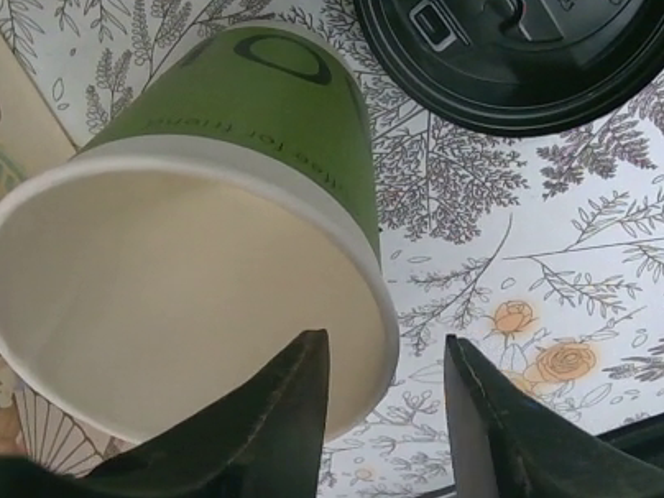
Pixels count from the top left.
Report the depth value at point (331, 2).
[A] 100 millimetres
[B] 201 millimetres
B
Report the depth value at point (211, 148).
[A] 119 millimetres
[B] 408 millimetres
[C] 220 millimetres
A
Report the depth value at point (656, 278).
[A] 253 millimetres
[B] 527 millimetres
A
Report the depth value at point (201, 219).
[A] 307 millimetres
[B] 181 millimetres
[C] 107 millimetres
B
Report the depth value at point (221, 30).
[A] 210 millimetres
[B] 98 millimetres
A
